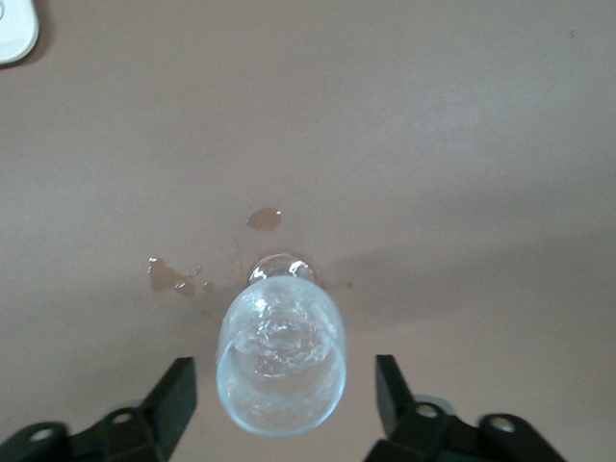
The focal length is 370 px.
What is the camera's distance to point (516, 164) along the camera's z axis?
0.38m

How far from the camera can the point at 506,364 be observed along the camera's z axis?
0.40 m

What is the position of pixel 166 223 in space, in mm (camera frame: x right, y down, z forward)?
(-143, -9, 370)

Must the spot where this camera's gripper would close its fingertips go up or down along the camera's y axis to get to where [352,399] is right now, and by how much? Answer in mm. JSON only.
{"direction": "down", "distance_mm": 119}

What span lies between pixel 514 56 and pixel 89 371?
54.0 centimetres

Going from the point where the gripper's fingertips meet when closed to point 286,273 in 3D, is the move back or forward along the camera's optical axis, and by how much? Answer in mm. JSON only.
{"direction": "forward", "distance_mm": 216}

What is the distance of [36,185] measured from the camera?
361 mm

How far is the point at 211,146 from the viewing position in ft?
1.20

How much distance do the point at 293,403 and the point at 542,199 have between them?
33.6cm

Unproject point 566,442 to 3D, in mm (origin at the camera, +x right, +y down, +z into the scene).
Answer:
(285, 234, 411)

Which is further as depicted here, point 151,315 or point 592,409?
point 592,409

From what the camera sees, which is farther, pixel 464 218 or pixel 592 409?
pixel 592 409

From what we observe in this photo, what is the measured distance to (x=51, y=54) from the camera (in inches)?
13.85

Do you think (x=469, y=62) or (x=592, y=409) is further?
(x=592, y=409)

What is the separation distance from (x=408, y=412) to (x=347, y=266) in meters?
0.27

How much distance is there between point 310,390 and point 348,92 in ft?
0.92

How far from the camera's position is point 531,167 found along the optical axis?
383 mm

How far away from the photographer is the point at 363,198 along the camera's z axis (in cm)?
37.8

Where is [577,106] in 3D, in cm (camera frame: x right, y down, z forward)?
(27.5, -13.0, 38.0)

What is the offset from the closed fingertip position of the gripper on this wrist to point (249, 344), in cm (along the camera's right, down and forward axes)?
(-2.6, 0.8, 6.2)

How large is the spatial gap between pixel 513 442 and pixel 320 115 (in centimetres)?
32.6

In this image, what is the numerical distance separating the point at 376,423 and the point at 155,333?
252 millimetres

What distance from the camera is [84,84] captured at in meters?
0.35

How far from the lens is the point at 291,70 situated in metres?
0.36

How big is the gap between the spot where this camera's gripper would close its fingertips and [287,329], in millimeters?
68
